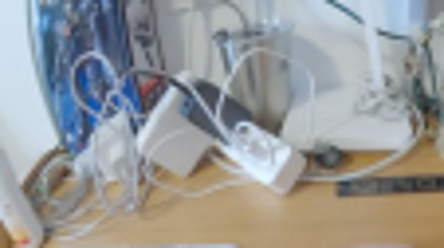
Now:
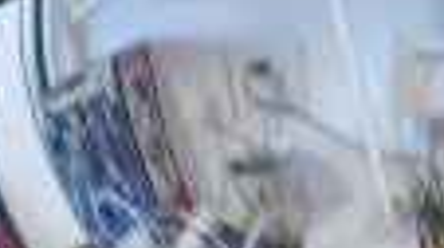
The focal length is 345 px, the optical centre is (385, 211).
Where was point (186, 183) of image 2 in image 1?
[168, 66]
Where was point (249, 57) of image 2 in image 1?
out of view
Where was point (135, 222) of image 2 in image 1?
[111, 108]
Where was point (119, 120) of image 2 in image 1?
out of view
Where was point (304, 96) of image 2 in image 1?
out of view
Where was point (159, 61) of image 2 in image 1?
out of view
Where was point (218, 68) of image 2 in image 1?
out of view
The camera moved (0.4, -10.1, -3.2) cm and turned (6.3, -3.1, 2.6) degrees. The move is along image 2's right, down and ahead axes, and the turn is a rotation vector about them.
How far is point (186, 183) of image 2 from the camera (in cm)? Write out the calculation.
In image 1: (168, 66)
Lens distortion: too large to triangulate
Estimated depth ≈ 46.1 cm
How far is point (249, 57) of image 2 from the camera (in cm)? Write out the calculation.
In image 1: out of view, so can't triangulate
Estimated depth ≈ 36.8 cm
